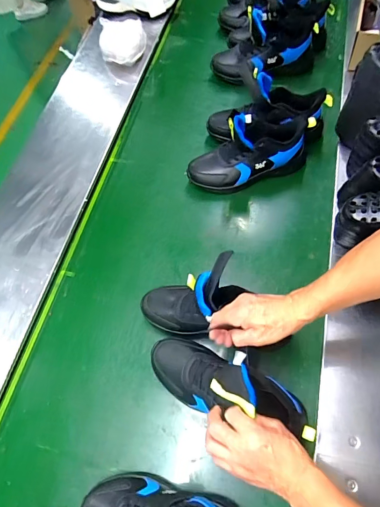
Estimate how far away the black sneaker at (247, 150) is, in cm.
78.0
